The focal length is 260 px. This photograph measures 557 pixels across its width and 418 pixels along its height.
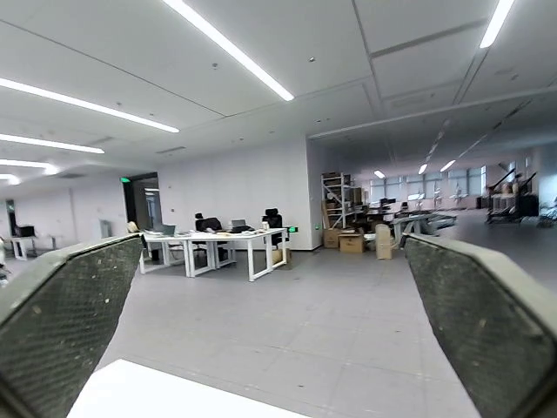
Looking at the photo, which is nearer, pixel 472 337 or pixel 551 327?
pixel 551 327

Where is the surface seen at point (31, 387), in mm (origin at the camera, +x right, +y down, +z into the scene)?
(-60, 40, 63)

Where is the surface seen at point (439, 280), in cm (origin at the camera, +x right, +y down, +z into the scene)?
(5.0, 1.7, 8.1)

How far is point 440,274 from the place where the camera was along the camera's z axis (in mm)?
80

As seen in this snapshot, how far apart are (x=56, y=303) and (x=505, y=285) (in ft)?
0.36

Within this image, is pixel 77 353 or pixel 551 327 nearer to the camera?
pixel 551 327

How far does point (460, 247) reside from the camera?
7.4cm

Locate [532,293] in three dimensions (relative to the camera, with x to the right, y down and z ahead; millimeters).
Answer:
(58, 15, 59)

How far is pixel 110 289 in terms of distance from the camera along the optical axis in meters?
0.08

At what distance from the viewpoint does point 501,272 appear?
6.4 cm

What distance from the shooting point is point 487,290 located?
0.214ft

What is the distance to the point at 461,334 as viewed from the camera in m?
0.07

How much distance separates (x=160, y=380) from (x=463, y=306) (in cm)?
71.1

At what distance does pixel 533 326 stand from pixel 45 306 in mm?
111

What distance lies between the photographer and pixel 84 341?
75 mm

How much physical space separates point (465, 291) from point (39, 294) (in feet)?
0.36

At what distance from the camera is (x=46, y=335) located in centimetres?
6.6

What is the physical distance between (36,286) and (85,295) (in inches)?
0.50

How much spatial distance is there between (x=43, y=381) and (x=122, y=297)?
3.0cm

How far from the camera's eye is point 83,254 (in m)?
0.07
